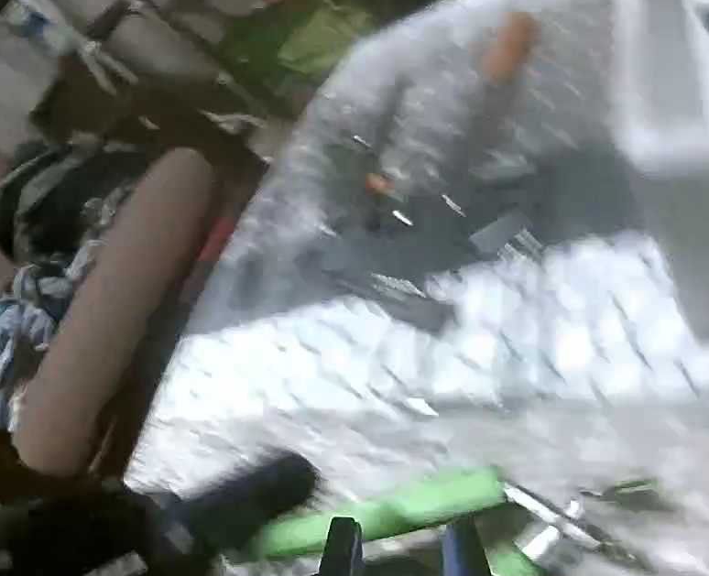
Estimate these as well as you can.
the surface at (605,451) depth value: 23 cm
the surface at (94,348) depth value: 94 cm
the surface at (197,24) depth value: 196 cm
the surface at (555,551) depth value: 22 cm
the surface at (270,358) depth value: 46 cm
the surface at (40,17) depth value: 123 cm
